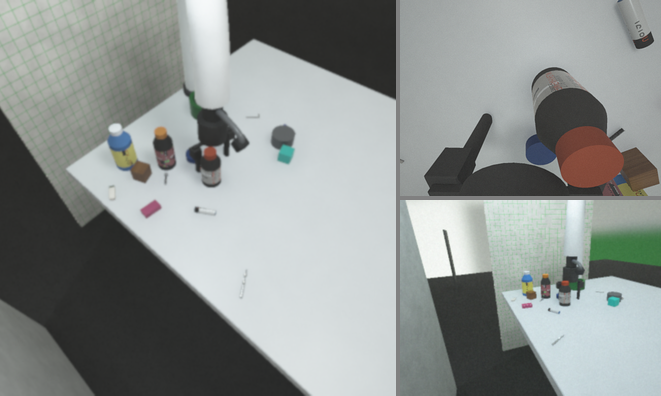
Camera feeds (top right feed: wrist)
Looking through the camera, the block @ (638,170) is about 7.1 in away.
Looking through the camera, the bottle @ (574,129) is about 2.7 in away.
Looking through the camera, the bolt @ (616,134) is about 7.2 in away.
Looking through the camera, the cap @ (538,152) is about 7.0 in away.
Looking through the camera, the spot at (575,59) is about 5.7 in away.
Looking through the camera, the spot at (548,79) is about 4.6 in away.
